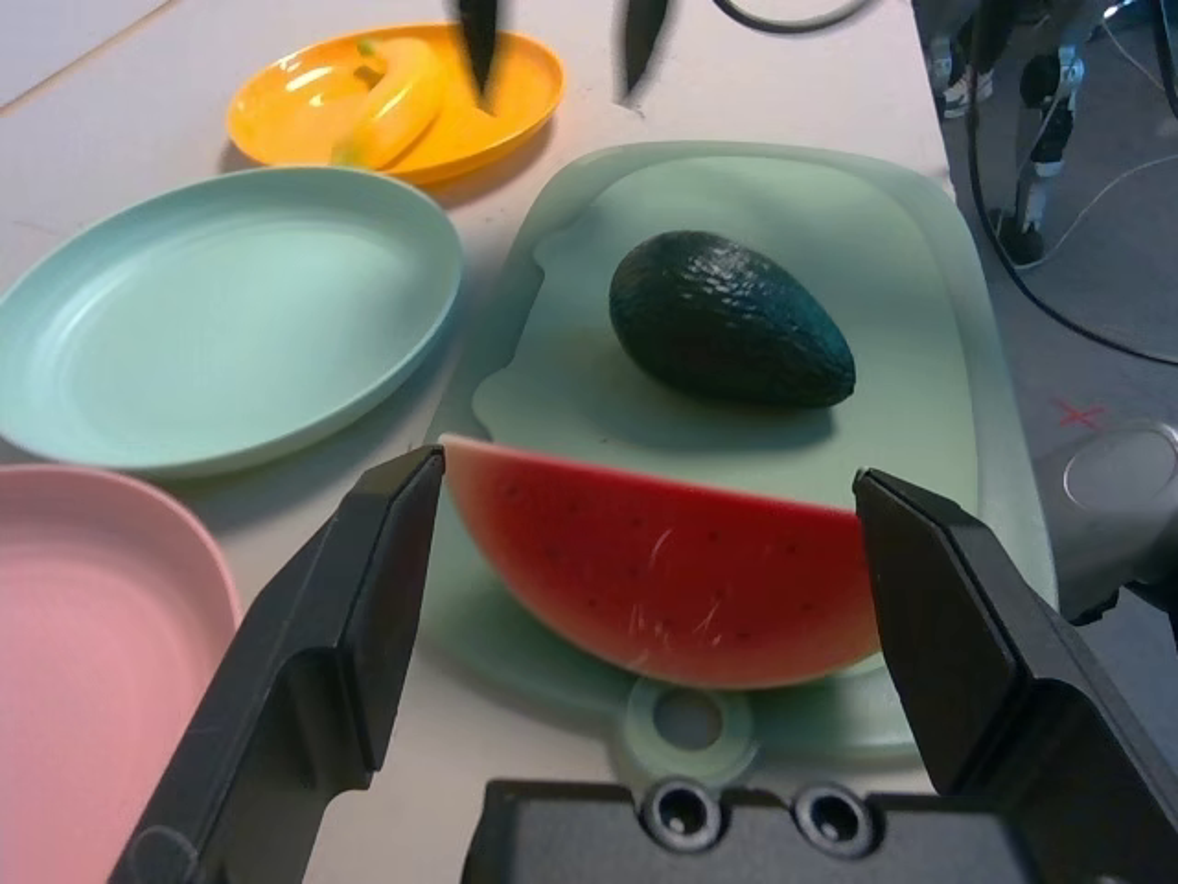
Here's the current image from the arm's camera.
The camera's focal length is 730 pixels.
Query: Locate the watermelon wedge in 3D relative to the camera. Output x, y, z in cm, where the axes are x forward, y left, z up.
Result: (17.6, -2.8, -3.5)
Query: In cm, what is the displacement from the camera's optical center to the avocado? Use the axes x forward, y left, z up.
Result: (25.0, -4.4, 4.4)
